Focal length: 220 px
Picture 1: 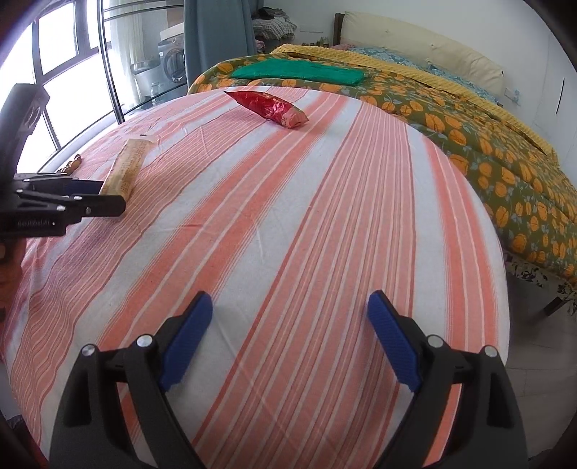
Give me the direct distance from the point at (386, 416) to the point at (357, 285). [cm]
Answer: 7.8
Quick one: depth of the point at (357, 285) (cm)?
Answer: 12.4
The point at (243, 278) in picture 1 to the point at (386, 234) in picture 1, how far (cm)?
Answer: 10.2
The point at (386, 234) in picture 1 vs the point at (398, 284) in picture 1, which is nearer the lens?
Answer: point at (398, 284) in picture 1
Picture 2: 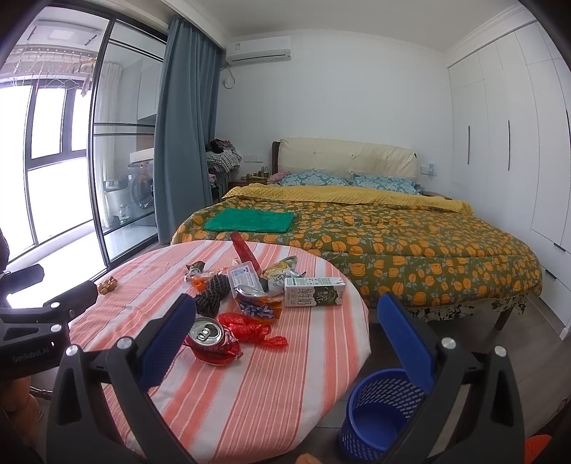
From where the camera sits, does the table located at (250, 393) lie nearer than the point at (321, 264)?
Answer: Yes.
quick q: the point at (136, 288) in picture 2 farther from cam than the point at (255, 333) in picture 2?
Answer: Yes.
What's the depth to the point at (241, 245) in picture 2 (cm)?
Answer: 52.1
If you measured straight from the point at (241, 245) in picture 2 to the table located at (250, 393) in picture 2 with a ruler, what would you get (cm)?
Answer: 34.5
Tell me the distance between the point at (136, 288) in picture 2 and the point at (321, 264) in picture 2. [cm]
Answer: 50.1
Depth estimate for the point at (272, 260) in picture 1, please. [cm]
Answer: 13.5
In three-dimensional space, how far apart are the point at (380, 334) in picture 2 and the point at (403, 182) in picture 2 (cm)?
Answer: 182.9
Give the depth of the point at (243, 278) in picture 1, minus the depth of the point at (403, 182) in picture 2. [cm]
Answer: -200.1
